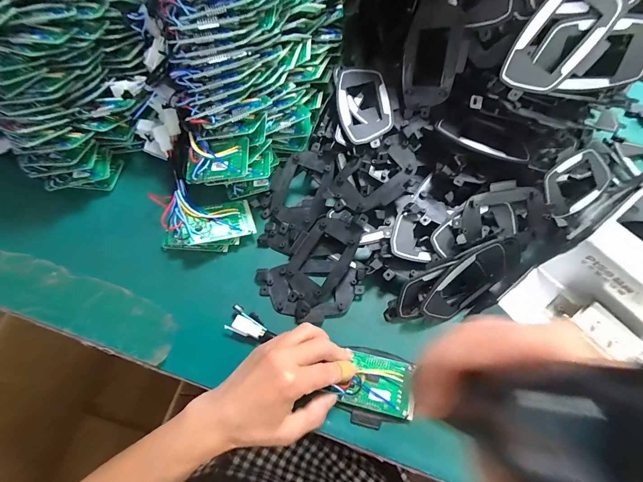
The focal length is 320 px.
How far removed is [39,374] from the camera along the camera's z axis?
0.742 metres

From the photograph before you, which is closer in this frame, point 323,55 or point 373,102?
point 373,102

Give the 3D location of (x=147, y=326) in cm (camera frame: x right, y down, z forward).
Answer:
(-19.0, 9.4, 35.2)

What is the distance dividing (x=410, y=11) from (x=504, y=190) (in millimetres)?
214

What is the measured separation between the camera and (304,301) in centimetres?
35.7

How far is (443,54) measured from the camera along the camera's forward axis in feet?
1.111

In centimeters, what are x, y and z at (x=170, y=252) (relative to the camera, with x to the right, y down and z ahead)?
(-18.8, 1.4, 40.1)

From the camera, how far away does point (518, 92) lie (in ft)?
1.035

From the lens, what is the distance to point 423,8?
13.20 inches

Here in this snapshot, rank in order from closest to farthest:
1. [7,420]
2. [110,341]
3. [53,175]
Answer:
[110,341] → [53,175] → [7,420]

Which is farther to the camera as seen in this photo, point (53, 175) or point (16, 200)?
point (16, 200)

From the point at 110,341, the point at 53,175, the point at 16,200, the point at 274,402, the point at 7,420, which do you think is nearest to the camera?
the point at 274,402

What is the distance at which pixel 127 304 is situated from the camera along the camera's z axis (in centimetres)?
35.5

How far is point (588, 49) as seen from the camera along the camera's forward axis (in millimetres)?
287

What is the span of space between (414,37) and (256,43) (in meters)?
0.174

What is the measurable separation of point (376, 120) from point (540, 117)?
0.165 m

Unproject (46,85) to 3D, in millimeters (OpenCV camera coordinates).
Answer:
(-305, -172, 357)

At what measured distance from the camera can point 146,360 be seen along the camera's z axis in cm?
33.9

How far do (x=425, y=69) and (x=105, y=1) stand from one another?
38.4 cm

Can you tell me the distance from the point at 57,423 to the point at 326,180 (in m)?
0.909

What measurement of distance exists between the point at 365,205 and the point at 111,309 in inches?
12.17

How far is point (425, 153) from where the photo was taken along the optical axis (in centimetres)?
38.5

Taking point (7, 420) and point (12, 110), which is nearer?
point (12, 110)
